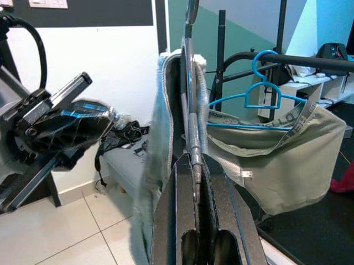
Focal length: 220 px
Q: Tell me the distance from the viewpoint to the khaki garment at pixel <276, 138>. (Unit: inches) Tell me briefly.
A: That's 19.5 in.
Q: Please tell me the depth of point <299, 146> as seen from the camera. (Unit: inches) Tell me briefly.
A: Depth: 18.8 in.
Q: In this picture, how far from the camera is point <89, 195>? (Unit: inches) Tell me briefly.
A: 58.3 in, roughly.
